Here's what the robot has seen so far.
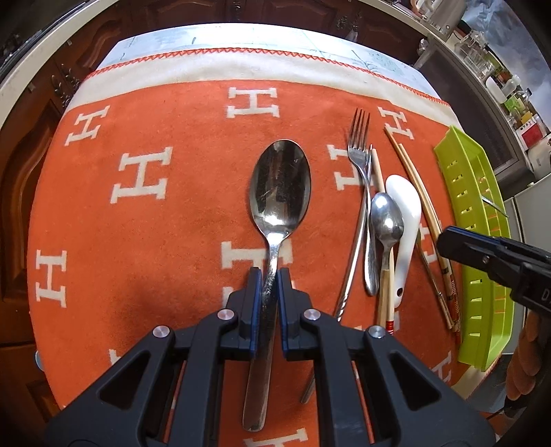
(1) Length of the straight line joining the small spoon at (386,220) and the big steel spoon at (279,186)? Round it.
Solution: 9 cm
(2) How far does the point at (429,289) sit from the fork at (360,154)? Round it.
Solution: 14 cm
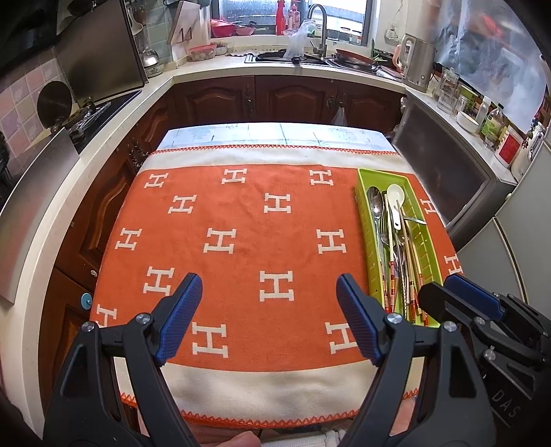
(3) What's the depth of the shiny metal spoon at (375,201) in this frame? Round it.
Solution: 35 cm
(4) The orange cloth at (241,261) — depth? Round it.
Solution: 30 cm
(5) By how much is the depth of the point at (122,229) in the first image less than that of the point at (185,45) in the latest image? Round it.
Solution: 67 cm
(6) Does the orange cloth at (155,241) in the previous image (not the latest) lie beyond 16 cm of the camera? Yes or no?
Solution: No
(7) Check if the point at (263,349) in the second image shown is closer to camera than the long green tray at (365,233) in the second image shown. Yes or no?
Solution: Yes
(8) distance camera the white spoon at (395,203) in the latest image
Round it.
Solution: 36 cm
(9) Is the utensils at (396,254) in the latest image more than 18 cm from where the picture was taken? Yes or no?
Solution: Yes
